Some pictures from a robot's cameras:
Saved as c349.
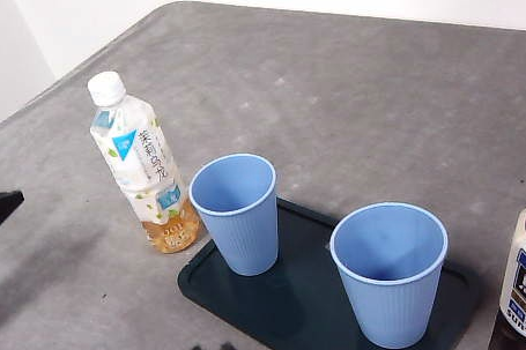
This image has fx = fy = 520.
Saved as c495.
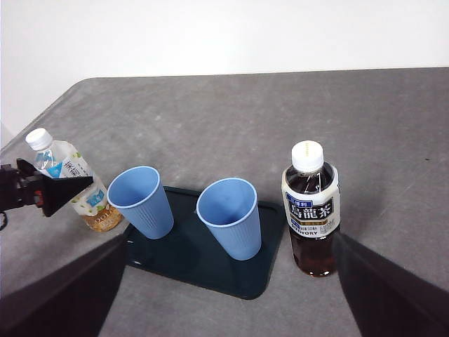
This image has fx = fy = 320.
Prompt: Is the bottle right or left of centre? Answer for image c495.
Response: right

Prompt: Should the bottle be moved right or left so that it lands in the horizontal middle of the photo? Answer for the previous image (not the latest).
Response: right

